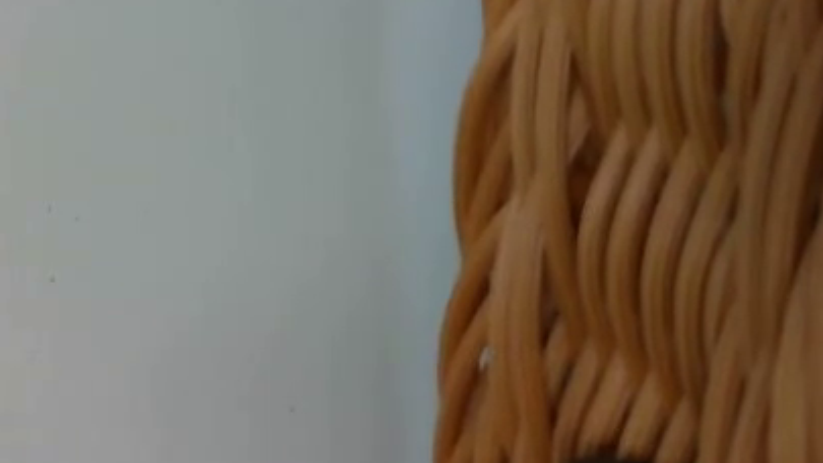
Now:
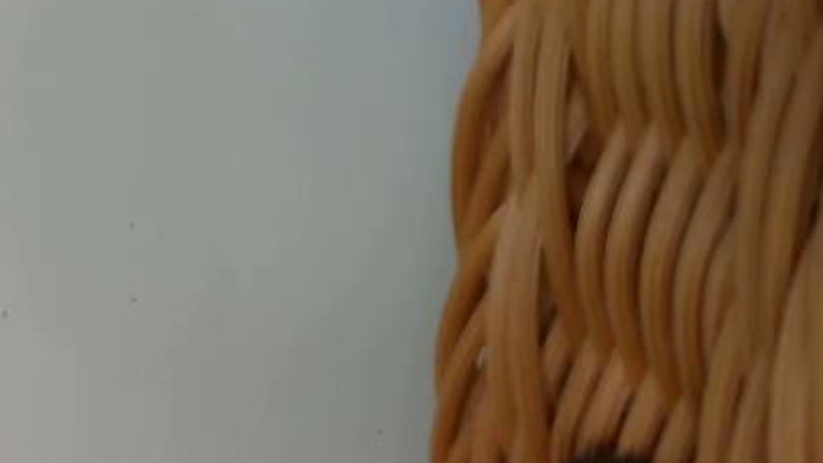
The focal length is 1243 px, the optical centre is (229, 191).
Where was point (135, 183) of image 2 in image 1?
[55, 167]
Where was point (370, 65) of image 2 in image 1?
[279, 58]
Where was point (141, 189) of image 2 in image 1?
[61, 173]
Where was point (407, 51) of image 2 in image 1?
[313, 45]
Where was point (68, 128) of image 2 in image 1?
out of view
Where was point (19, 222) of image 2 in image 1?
out of view
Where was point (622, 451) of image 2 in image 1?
on the gripper
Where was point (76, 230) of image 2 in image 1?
out of view
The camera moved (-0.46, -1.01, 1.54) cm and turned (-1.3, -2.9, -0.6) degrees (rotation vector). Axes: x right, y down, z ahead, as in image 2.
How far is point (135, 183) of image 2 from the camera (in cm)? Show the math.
In image 1: (55, 167)
Lens distortion: small
Corrected for the turn = (55, 167) rotated by (1.3, 2.9, 0.6) degrees = (119, 137)
Disparity in y = 137 − 183 = -46 px
Pixels from centre = 137 − 191 = -54 px
Depth = (focal length × move down − pixels from centre × move ahead) / disparity = (1243 × (-1.01) − (-54) × 1.54) / (-46) = (-1255.43 − (-83.16)) / (-46) = -1172.27 / (-46) = 25.5 cm
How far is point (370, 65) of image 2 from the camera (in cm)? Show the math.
In image 1: (279, 58)
Lens distortion: small
Corrected for the turn = (279, 58) rotated by (1.3, 2.9, 0.6) degrees = (344, 30)
Disparity in y = 30 − 65 = -35 px
Pixels from centre = 30 − 191 = -161 px
Depth = (focal length × move down − pixels from centre × move ahead) / disparity = (1243 × (-1.01) − (-161) × 1.54) / (-35) = (-1255.43 − (-247.94)) / (-35) = -1007.49 / (-35) = 28.8 cm
